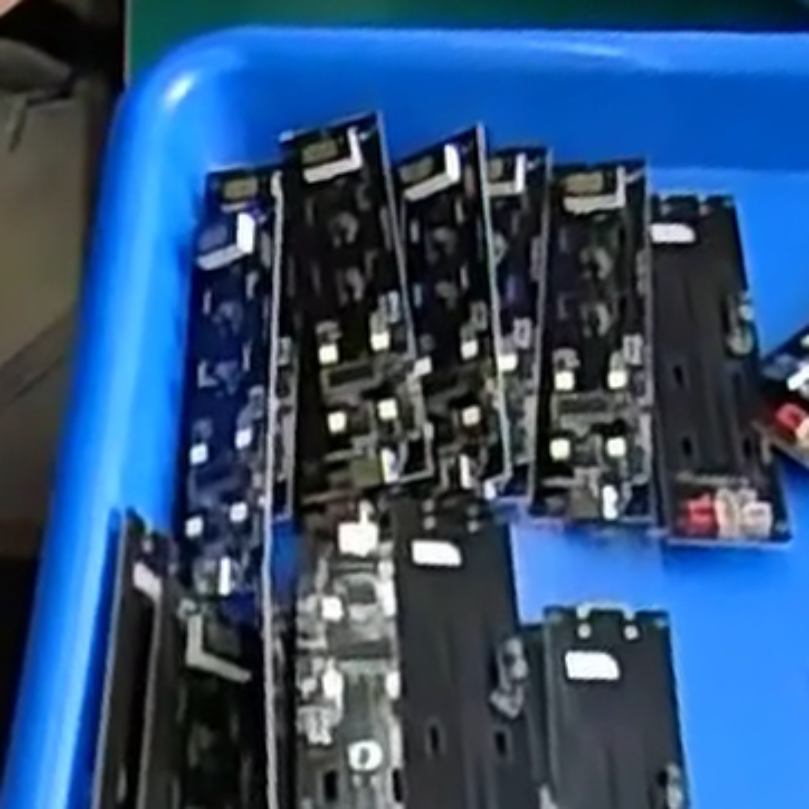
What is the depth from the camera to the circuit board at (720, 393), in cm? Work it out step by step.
Edges: (700, 197), (725, 546)
Actual size across the view ≈ 7.3 cm
Size in the image = √((725 − 700)² + (546 − 197)²) = 350 px
Focal length ≈ 1770 px
Distance from the camera = focal length × actual size ÷ size in the image = 1770 × 7.3 ÷ 350 = 36.9 cm
